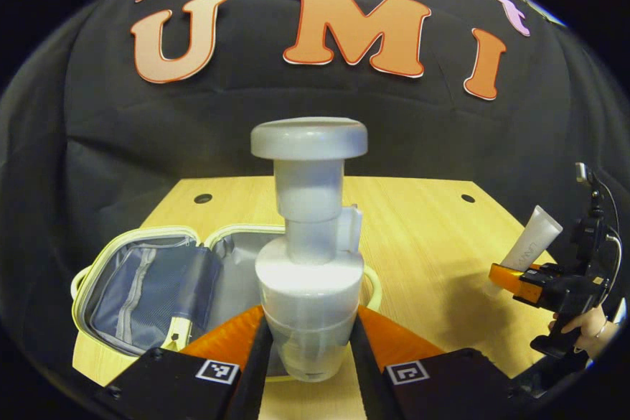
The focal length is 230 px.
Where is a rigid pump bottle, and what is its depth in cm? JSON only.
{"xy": [310, 262], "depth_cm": 9.1}
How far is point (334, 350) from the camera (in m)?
0.111
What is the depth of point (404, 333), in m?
0.096
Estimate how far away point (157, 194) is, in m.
0.712
